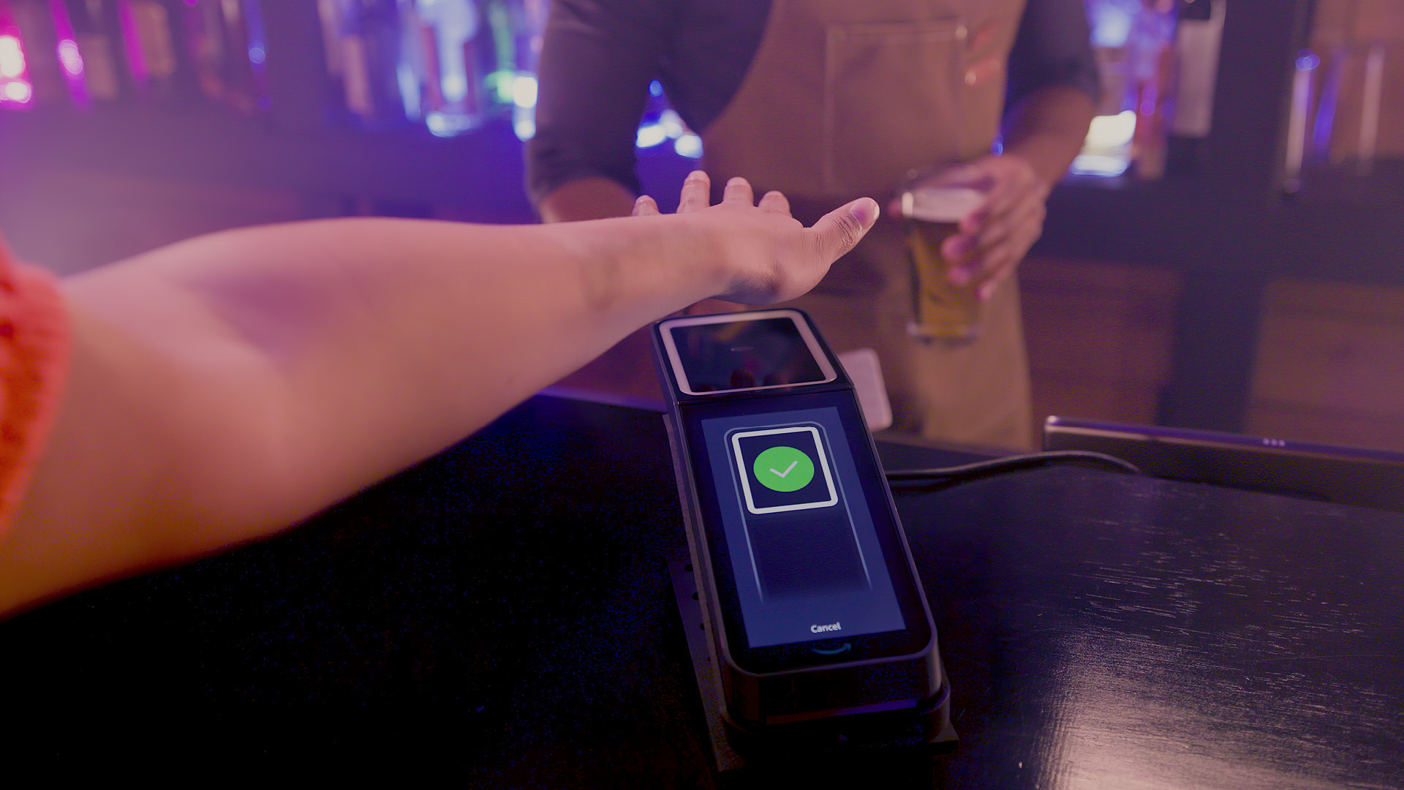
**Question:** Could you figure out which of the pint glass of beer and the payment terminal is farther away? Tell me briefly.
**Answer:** I think the pint glass of beer.

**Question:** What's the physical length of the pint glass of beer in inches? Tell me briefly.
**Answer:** Estimated 5.7 inches.

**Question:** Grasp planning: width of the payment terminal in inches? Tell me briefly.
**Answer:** 3.5 inches or so.

